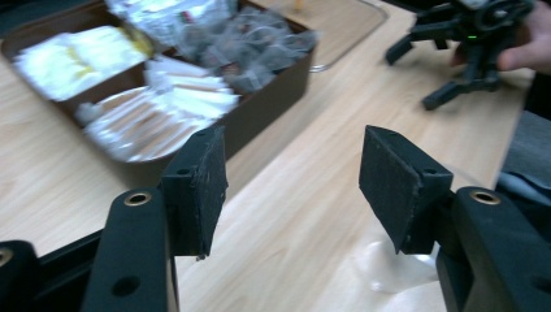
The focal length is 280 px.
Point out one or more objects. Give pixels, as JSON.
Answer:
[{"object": "clear cup", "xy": [391, 273]}]

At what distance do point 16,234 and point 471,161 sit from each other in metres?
0.43

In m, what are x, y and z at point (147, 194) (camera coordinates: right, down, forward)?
(-0.035, 0.010, 0.077)

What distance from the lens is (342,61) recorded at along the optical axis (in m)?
0.39

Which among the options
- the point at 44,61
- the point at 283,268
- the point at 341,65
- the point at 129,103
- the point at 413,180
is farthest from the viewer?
the point at 341,65

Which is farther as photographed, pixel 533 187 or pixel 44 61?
pixel 533 187

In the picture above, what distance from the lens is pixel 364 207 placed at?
261 millimetres

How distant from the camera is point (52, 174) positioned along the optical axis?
263mm

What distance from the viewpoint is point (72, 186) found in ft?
0.84

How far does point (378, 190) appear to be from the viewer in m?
0.10

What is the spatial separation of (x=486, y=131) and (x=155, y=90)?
0.37m

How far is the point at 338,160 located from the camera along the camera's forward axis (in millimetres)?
291

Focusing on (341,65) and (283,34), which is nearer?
(283,34)

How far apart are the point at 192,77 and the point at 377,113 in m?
0.21

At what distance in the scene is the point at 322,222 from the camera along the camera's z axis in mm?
250

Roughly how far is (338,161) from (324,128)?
4.7cm

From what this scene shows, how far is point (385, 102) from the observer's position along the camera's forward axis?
350 mm

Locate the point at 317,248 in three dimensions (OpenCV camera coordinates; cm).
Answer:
(3.5, 7.8, 23.6)
